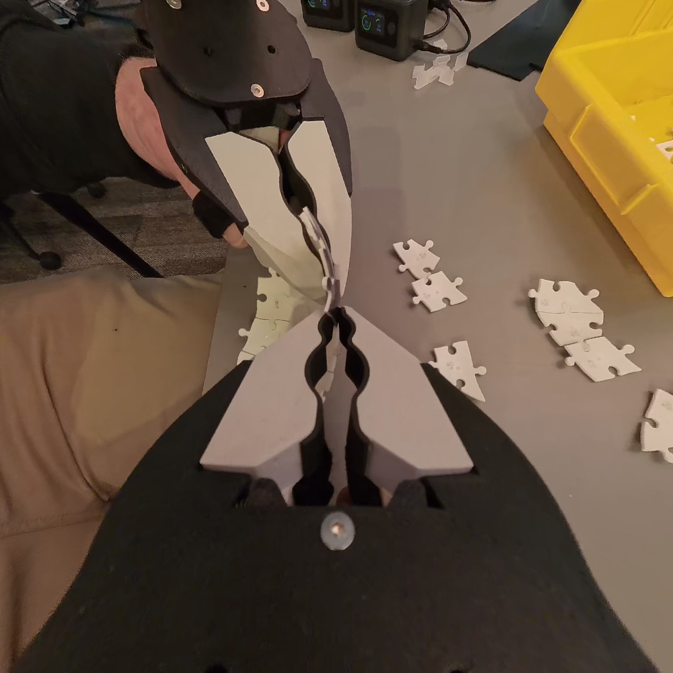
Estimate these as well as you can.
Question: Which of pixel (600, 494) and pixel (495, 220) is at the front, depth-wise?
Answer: Pixel (600, 494).

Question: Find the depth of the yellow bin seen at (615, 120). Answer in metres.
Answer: 0.184 m.

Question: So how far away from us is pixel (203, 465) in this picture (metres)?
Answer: 0.064 m.

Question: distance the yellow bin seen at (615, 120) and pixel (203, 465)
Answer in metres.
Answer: 0.298 m.

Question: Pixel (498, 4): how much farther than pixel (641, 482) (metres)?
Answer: 0.205 m.

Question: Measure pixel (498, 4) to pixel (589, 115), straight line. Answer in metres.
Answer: 0.317 m.

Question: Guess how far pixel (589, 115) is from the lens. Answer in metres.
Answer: 0.196 m.

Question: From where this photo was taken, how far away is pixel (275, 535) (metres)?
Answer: 0.049 m.

